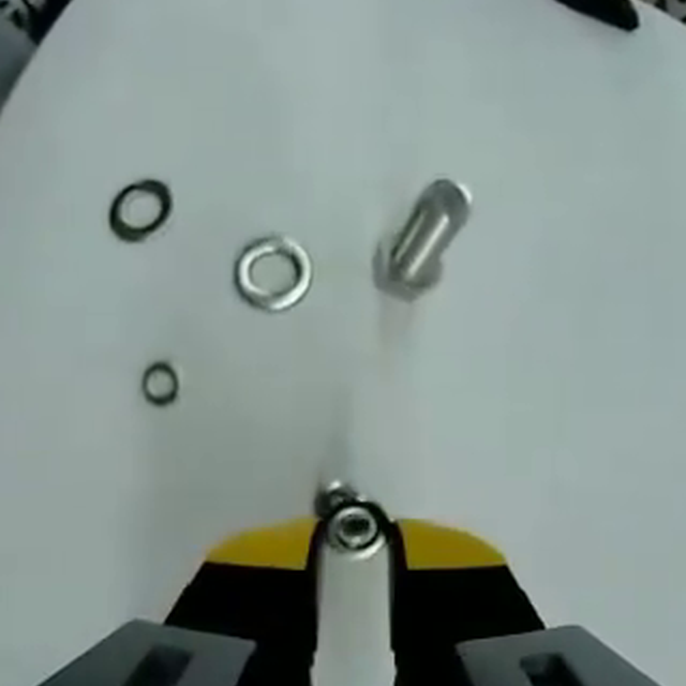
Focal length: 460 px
Slicing the image top to bottom at a point between the small washer seen at (x=133, y=232) and the silver washer seen at (x=266, y=301), would the silver washer seen at (x=266, y=301) be in the right or left half?
Answer:
Right.
To set a block down between the silver washer seen at (x=266, y=301) and the small washer seen at (x=133, y=232) in the image, which side of the silver washer seen at (x=266, y=301) should it go on, left or right?
Answer:
Left.
